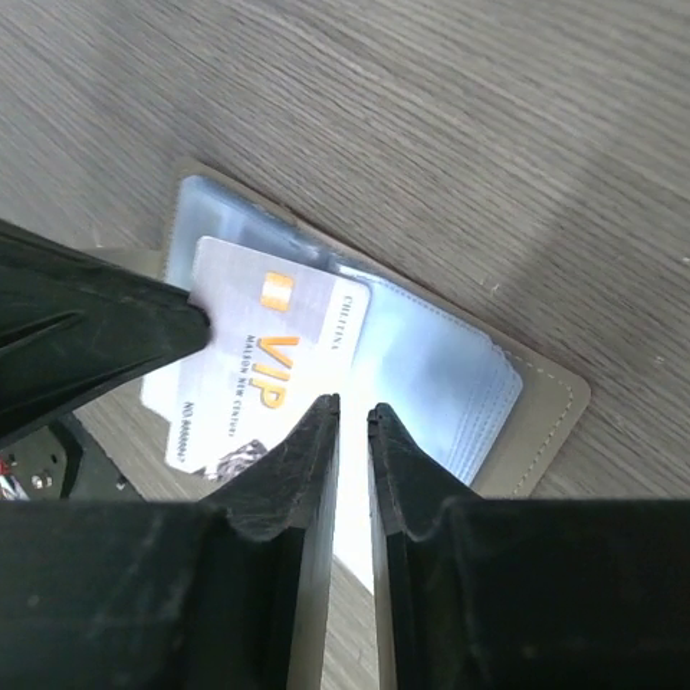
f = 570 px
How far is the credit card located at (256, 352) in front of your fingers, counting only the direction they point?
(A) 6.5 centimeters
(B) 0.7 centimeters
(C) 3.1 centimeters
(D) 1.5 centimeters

(C)

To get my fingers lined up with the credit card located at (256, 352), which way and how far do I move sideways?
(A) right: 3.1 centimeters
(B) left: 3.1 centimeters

(B)

